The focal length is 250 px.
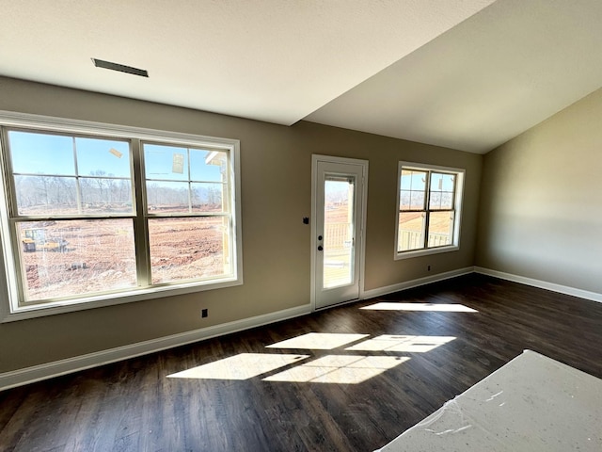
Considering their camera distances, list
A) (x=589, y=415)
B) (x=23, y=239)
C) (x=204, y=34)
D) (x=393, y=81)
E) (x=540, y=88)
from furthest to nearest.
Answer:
(x=540, y=88) > (x=393, y=81) > (x=23, y=239) > (x=204, y=34) > (x=589, y=415)

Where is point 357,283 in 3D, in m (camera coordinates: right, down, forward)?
(0.88, 0.90, 3.92)

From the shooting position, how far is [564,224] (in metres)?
4.20

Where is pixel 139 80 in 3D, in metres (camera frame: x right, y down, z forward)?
(-1.25, -1.13, 1.96)

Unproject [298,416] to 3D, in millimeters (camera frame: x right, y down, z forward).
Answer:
(-17, 1377, 1825)

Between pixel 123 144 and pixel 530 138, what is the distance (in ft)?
20.5

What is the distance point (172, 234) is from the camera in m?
2.67

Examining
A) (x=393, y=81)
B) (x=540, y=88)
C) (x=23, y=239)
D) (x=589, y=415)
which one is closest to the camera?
(x=589, y=415)

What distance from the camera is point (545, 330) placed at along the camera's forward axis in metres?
3.06

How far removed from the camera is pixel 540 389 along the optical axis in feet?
3.40

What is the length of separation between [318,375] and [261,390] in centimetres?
51

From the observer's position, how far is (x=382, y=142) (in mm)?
3889

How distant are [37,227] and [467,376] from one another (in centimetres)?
394

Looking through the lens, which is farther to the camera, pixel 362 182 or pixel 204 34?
pixel 362 182

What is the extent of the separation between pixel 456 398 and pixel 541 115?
5267 mm

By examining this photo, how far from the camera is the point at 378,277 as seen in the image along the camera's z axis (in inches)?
163

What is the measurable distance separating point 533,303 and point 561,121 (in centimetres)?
300

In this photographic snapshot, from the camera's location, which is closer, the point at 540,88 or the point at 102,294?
the point at 102,294

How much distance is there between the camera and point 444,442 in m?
0.80

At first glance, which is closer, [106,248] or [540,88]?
[106,248]

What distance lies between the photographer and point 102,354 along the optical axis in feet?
7.73

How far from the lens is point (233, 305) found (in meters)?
2.97

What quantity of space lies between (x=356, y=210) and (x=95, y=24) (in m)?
3.18
